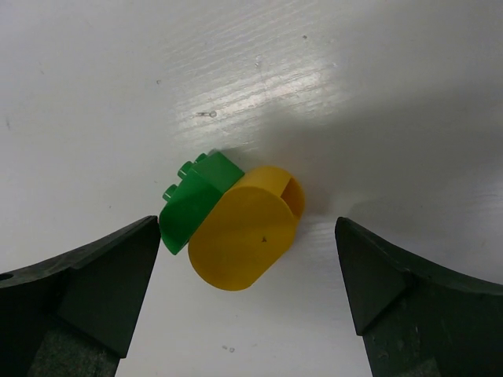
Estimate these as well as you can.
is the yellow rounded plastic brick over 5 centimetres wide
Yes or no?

no

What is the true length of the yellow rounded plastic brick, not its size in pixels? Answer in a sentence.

In the real world, the longest dimension of the yellow rounded plastic brick is about 6.9 centimetres.

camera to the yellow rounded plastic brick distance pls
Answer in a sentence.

The yellow rounded plastic brick appears at a camera distance of 14.0 centimetres.

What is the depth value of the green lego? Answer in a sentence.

Measured from the camera, the green lego is 14.0 centimetres away.

